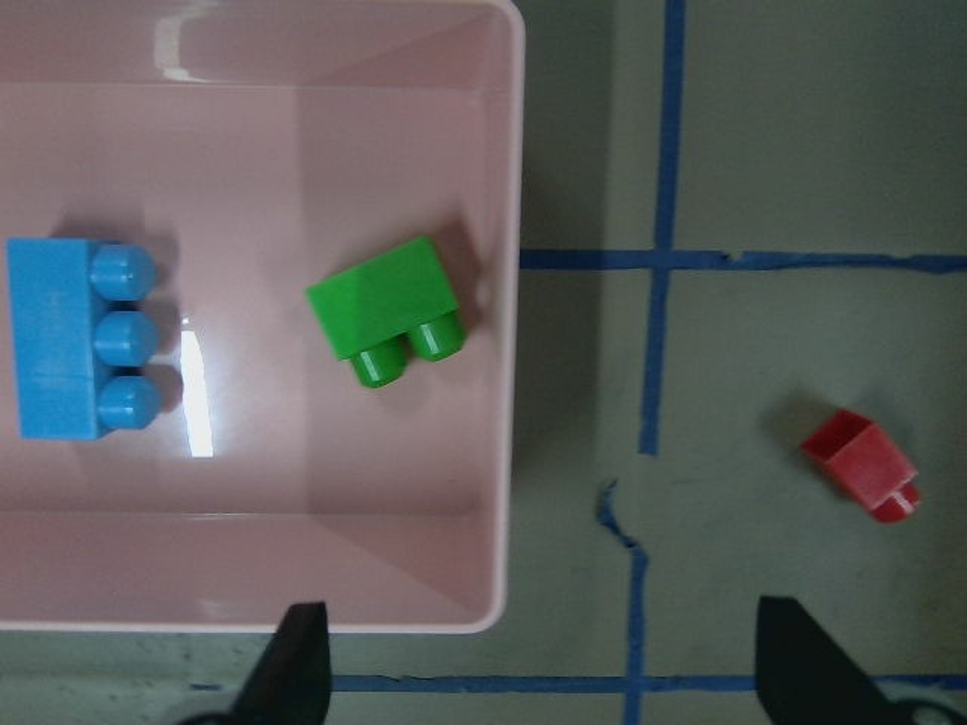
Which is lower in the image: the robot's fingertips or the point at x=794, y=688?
The point at x=794, y=688

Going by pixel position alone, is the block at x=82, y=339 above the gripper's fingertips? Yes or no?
Yes

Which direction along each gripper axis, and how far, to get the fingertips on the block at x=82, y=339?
Left 20.0cm, then up 5.0cm, then forward 17.1cm

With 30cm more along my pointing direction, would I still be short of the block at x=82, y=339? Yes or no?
No

